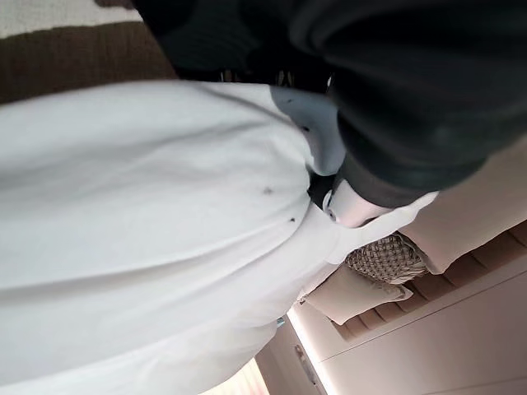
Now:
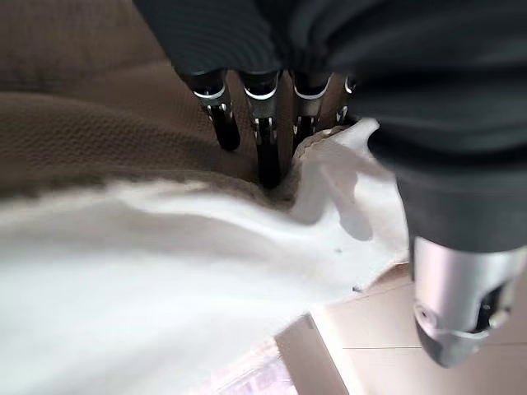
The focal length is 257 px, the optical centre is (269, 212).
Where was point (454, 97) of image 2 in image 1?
on the gripper
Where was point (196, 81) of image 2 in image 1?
moved
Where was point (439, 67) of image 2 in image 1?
on the gripper
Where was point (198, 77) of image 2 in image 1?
moved
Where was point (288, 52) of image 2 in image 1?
on the gripper
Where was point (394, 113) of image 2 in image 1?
on the gripper
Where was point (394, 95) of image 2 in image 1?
on the gripper
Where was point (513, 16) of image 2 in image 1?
on the gripper
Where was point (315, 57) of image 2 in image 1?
on the gripper
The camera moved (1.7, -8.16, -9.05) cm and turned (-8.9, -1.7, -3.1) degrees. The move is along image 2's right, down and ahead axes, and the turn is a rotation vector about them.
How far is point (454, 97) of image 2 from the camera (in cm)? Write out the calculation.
Same point in image 1: it moves with the camera, so can't triangulate
Depth ≈ 6.1 cm
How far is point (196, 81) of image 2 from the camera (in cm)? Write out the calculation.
Same point in image 1: it moved, so can't triangulate
Depth ≈ 10.7 cm
